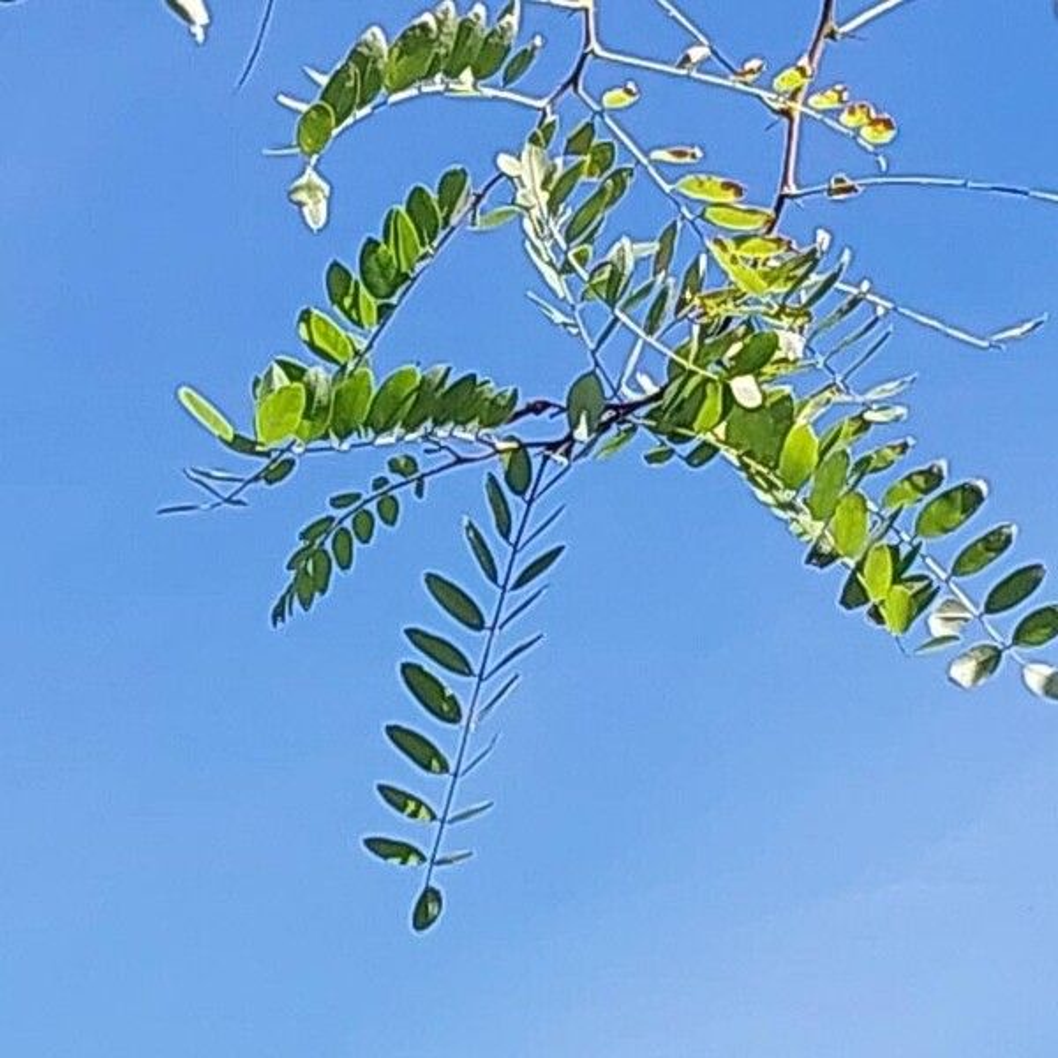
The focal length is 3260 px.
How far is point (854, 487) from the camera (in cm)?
133.9
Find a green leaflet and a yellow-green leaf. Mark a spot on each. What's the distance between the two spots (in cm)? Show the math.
Green leaflet: pixel (951, 508), depth ≈ 134.3 cm
Yellow-green leaf: pixel (739, 217), depth ≈ 138.0 cm
Difference in the image plane ≈ 15.0 cm
Depth difference = 138.0 - 134.3 = 3.7 cm
Distance = sqrt(difference in the image plane^2 + depth difference^2) = sqrt(15.0^2 + 3.7^2) = 15.4 cm
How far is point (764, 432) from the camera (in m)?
1.328
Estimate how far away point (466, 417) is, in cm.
137.7
